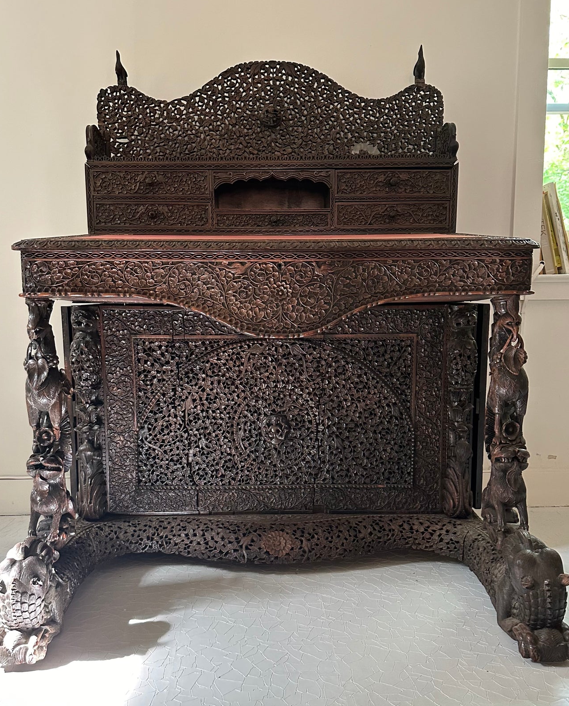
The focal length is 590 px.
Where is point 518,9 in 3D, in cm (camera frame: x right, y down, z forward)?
(92, -135, 231)

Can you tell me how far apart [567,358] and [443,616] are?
4.34 feet

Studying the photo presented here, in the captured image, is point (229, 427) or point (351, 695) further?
point (229, 427)

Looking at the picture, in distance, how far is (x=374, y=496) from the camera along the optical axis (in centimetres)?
218

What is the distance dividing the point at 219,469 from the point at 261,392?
33 cm

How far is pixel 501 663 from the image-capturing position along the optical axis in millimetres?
1515

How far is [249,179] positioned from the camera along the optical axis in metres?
2.13

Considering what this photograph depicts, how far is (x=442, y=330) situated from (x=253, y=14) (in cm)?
141

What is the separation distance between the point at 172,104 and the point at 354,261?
41.2 inches

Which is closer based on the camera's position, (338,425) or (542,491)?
(338,425)

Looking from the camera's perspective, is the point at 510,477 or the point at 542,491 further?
the point at 542,491

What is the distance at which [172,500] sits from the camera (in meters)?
2.18

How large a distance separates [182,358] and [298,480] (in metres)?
0.61

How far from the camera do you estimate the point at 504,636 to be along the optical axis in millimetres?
1637

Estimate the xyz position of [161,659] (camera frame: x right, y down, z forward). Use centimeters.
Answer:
(-31, 78, 153)

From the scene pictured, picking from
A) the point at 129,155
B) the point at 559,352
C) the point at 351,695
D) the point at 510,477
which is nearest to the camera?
the point at 351,695

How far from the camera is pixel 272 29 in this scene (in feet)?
7.49

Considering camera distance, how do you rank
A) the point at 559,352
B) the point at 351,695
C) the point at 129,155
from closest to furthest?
1. the point at 351,695
2. the point at 129,155
3. the point at 559,352

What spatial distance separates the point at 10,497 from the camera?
2.51 meters

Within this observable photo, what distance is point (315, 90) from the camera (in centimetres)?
210

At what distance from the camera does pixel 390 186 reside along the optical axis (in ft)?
6.92

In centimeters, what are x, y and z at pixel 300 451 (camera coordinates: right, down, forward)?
(6, 36, 216)

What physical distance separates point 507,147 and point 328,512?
1.61 m
